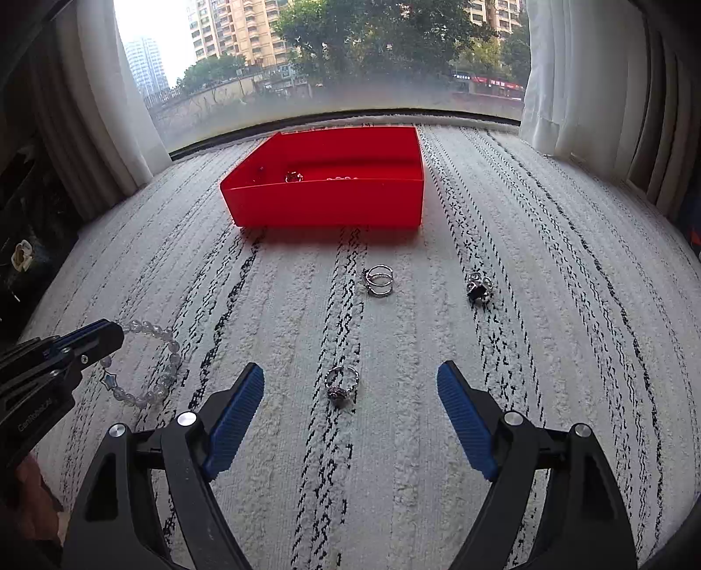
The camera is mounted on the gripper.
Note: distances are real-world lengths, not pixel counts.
Query: From the spot at <225, 486>, how far is the spot at <444, 101>?
Result: About 0.715 meters.
Query: Okay, how far behind the spot at <225, 486> does the spot at <124, 310> sit?
Result: About 0.108 meters.
Query: Estimate the extra distance from the camera to the spot at <199, 328> compared with the spot at <345, 400>.
Result: About 0.048 meters.
Query: In this image, is the spot at <444, 101> over 0.32 meters away from the camera?
Result: Yep.
Query: I want to know how far the spot at <283, 310> is from the camera.
Result: About 0.202 meters.
Query: Could you tell me how far apart the spot at <345, 400> and the spot at <124, 310> really are?
Result: About 0.266 meters.
Query: Can you tell how far the spot at <518, 264> is from the camera?
Result: About 0.206 meters.
